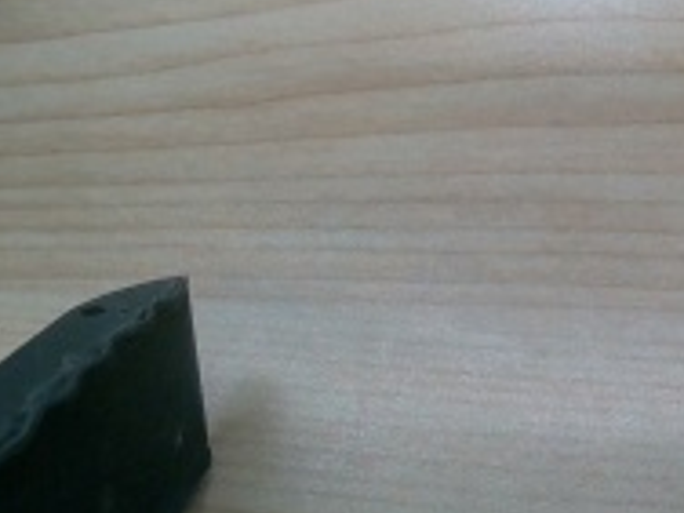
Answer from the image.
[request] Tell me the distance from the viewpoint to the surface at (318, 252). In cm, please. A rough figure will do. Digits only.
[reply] 11
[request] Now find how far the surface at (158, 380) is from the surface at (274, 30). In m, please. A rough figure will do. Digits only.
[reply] 0.07
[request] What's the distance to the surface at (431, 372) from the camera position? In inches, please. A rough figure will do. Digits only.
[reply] 4
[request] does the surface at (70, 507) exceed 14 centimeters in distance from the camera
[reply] no
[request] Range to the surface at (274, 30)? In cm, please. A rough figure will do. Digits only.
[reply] 13
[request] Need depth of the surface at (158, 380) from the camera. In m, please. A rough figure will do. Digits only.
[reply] 0.08
